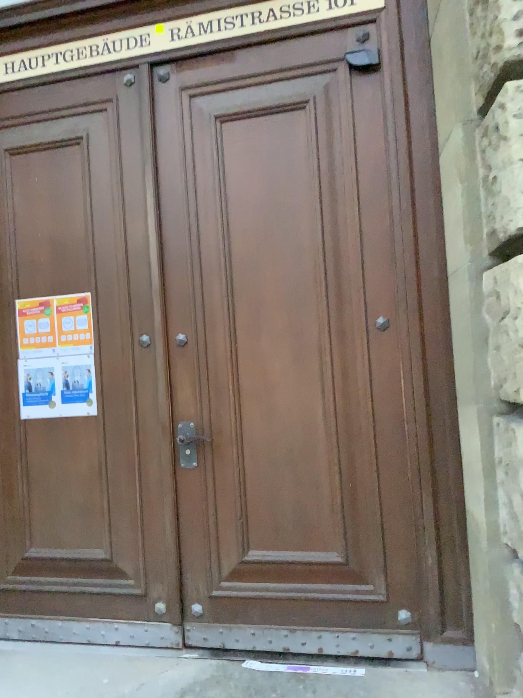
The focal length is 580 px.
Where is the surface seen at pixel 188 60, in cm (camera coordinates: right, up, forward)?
(-35, 135, 277)

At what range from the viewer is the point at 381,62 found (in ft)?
8.34

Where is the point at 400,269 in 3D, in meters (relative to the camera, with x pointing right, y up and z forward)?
(0.61, 0.31, 2.52)

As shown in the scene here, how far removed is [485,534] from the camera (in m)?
2.05

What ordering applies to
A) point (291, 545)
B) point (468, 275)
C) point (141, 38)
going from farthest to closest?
1. point (141, 38)
2. point (291, 545)
3. point (468, 275)

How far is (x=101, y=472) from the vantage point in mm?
2836

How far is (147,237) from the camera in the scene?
2787 mm

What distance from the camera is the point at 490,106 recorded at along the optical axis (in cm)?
183

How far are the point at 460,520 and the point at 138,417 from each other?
5.01 feet

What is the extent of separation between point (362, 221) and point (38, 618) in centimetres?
249

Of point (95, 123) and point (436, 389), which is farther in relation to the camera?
point (95, 123)

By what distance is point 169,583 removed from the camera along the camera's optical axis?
108 inches

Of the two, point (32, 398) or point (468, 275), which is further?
point (32, 398)

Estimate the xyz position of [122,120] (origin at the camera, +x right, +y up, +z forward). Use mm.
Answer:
(-677, 1086, 2842)

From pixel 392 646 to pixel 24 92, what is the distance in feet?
10.4

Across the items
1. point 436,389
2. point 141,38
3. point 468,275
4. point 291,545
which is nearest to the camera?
point 468,275

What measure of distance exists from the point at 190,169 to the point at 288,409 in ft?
4.03

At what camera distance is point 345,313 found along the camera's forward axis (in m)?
2.58

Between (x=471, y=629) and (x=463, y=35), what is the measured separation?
2.29 meters

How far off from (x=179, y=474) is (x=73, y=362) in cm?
78

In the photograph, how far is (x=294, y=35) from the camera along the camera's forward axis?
8.67 feet

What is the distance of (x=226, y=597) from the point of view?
2684mm

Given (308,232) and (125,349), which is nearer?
(308,232)
